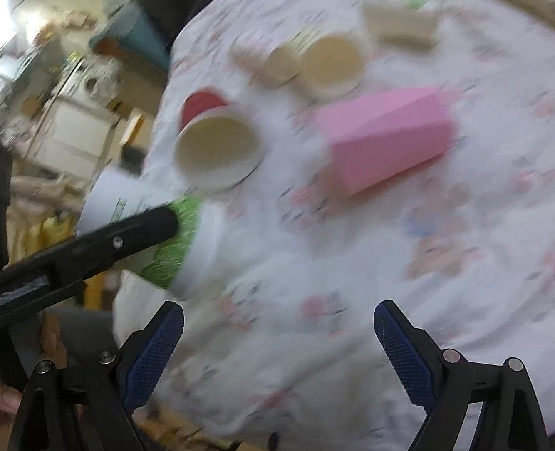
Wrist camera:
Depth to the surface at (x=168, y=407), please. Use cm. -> 23
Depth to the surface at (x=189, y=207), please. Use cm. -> 15
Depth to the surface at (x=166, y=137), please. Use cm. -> 34
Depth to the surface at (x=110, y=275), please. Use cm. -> 126
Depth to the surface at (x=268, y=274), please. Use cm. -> 22
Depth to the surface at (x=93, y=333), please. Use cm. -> 28
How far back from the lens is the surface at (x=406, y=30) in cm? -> 19
